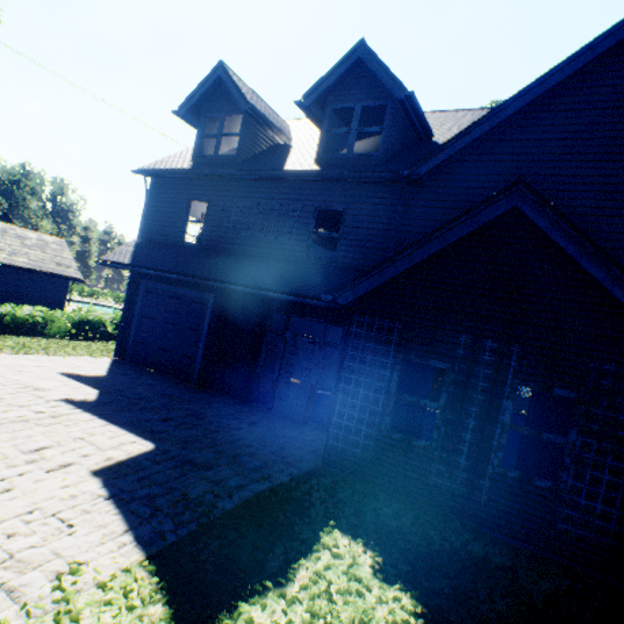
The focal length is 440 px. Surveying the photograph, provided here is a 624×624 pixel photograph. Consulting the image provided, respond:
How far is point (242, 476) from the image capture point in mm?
7181

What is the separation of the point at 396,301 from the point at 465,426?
8.54 ft

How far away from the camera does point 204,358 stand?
13.8 metres

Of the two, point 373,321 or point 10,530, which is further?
point 373,321

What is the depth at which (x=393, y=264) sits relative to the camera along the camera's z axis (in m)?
8.11

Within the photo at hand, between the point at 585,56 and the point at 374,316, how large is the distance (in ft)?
23.0

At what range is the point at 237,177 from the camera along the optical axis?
1382 cm

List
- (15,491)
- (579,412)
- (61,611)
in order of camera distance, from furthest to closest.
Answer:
(579,412)
(15,491)
(61,611)

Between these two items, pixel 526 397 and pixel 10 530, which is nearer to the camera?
pixel 10 530

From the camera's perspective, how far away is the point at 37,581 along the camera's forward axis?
413 cm

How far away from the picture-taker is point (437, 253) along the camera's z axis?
27.2 feet

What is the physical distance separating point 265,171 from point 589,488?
35.5 ft

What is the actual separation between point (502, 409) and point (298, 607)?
15.4ft

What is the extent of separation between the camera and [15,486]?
5683mm

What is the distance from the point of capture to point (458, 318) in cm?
797

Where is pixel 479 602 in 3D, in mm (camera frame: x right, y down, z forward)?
(1954, 3417, 5058)

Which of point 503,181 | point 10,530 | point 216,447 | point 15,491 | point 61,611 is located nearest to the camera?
point 61,611

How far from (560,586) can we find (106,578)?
19.2 ft

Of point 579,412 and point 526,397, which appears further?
point 526,397

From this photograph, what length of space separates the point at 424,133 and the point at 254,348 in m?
7.99

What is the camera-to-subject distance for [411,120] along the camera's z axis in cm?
1236

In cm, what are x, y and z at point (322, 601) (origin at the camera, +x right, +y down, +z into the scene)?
(11, 314, 461)

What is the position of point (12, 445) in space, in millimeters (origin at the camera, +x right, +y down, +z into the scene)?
(-4871, 2166, 6800)
